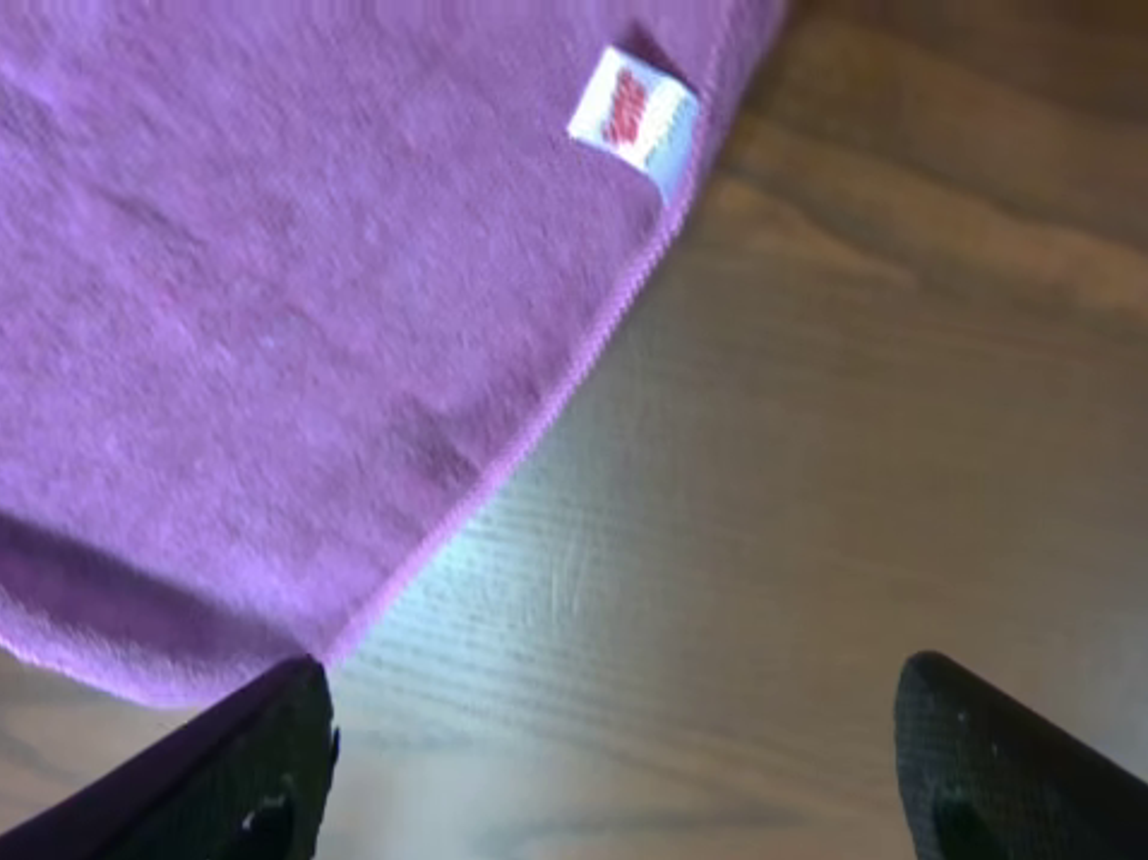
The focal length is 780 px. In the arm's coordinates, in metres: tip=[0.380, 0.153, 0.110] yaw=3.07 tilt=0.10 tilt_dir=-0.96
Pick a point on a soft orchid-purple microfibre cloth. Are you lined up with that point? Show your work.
Soft orchid-purple microfibre cloth: at (250, 253)
Going straight down, the gripper lands at: (633, 401)
Gap right in the picture ≈ -0.099 m
Gap up in the picture ≈ 0.039 m
Picture right, in the arm's axes = (cos(yaw), sin(yaw)) = (cos(3.07), sin(3.07)) = (-0.997, 0.072)
Picture up, in the arm's axes = (-sin(yaw), cos(yaw)) = (-0.072, -0.997)
Move = gap right · picture right + gap up · picture up = -0.099 · (-0.997, 0.072) + 0.039 · (-0.072, -0.997) = (0.096, -0.046) m
New position = tip + move = (0.380, 0.153) + (0.096, -0.046) = (0.476, 0.107) m
Length of the move = √(0.096² + (-0.046)²) = 0.106 m
Lined up (within 0.02 m)? 0.106 ≥ 0.02, so no
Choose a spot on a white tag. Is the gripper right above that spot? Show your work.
White tag: at (640, 109)
Going straight down, the gripper lands at: (633, 401)
Gap right in the picture ≈ 0.001 m
Gap up in the picture ≈ 0.073 m
Picture right, in the arm's axes = (cos(yaw), sin(yaw)) = (cos(3.07), sin(3.07)) = (-0.997, 0.072)
Picture up, in the arm's axes = (-sin(yaw), cos(yaw)) = (-0.072, -0.997)
Move = gap right · picture right + gap up · picture up = 0.001 · (-0.997, 0.072) + 0.073 · (-0.072, -0.997) = (-0.006, -0.073) m
New position = tip + move = (0.380, 0.153) + (-0.006, -0.073) = (0.374, 0.080) m
Length of the move = √((-0.006)² + (-0.073)²) = 0.073 m
Lined up (within 0.02 m)? 0.073 ≥ 0.02, so no
